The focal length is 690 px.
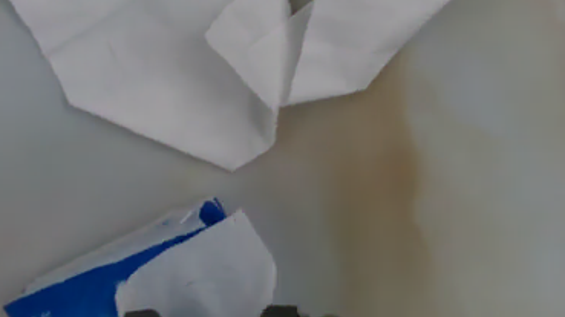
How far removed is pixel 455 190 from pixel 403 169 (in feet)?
0.081

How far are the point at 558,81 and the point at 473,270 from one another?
9.2 cm

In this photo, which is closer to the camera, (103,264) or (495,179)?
(103,264)

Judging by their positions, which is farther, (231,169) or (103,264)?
(231,169)

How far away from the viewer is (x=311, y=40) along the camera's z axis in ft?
0.990

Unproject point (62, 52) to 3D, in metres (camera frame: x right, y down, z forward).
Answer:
(-0.102, -0.049, 0.313)

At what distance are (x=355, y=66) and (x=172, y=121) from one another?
0.086m

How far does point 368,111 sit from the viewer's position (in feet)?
1.045

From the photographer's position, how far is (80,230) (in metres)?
0.316

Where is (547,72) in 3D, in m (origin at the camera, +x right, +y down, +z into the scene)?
(0.117, -0.038, 0.320)

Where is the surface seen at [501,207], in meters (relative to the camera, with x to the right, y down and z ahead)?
(0.097, 0.022, 0.320)

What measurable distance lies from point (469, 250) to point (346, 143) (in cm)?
7.2

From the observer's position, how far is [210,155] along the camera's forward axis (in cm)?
31.4

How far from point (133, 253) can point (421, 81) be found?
0.149 metres

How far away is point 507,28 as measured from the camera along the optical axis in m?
0.319

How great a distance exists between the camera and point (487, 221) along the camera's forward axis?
1.051 feet

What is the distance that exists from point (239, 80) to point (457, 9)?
103mm

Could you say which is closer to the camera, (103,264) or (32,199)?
(103,264)

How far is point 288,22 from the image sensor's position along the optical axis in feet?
1.019

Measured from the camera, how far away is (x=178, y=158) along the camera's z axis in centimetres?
31.7

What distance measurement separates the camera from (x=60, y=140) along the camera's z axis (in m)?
0.315
